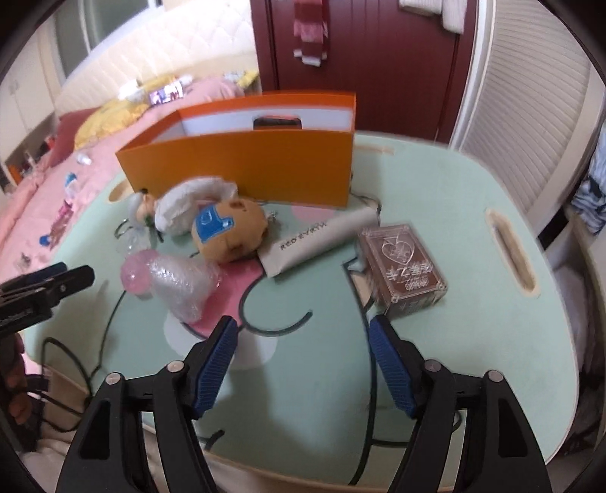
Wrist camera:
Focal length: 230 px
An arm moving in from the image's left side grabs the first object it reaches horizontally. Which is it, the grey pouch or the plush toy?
The plush toy.

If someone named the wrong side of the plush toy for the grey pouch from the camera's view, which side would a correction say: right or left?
Right.

